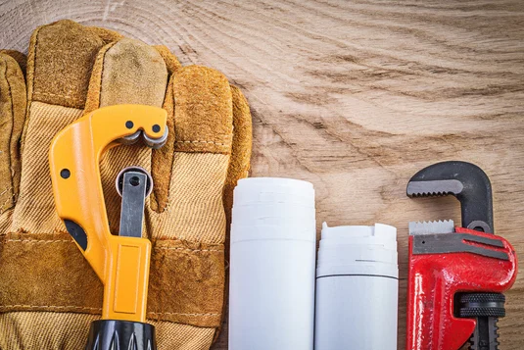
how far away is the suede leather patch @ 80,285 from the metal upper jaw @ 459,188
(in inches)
8.1 inches.
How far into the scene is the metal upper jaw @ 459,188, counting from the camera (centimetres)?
53.7 centimetres.
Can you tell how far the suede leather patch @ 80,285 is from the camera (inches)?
20.8 inches.
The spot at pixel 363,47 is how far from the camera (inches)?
22.8 inches.
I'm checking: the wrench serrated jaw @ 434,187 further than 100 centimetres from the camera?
No.
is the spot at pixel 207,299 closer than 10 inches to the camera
No.
